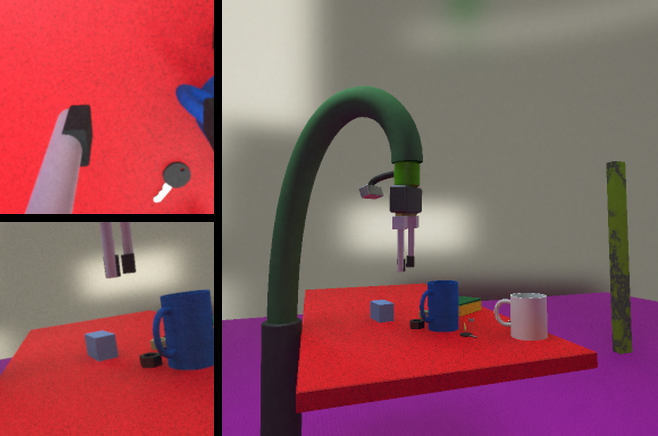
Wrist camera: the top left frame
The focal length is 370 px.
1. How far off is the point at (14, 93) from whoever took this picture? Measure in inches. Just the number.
12.4
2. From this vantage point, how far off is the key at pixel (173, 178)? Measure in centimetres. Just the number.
34.5
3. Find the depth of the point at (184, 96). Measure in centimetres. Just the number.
24.8
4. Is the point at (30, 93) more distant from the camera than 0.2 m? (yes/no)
Yes.
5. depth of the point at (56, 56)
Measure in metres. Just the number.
0.303
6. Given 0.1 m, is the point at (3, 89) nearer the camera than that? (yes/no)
No.
